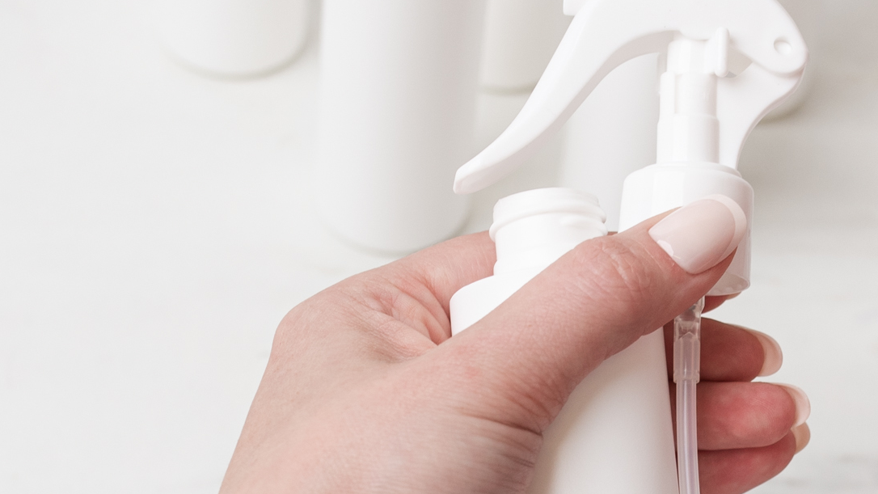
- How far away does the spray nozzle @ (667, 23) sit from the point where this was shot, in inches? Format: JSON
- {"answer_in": 15}
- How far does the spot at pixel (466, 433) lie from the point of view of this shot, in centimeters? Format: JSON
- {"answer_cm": 36}
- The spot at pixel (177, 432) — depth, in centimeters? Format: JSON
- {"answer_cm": 51}
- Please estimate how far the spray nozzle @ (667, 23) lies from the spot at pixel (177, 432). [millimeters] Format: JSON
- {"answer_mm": 192}
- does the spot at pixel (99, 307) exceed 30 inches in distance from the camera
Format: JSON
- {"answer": false}
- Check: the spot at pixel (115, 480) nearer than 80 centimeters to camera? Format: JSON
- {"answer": true}
